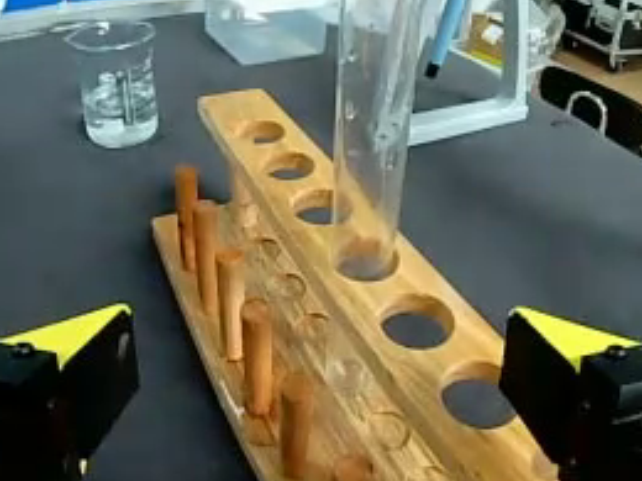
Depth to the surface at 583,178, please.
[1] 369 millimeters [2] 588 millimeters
[1] 369 millimeters
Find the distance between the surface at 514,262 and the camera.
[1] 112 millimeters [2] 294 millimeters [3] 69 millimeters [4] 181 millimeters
[2] 294 millimeters
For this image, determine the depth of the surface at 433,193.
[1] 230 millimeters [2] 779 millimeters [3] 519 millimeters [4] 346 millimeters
[4] 346 millimeters
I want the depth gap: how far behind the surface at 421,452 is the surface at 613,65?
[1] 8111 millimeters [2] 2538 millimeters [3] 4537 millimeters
[2] 2538 millimeters
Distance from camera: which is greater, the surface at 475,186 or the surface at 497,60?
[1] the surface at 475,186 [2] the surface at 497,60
[2] the surface at 497,60
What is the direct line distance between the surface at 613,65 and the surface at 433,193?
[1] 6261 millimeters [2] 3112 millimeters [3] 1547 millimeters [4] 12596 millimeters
[2] 3112 millimeters
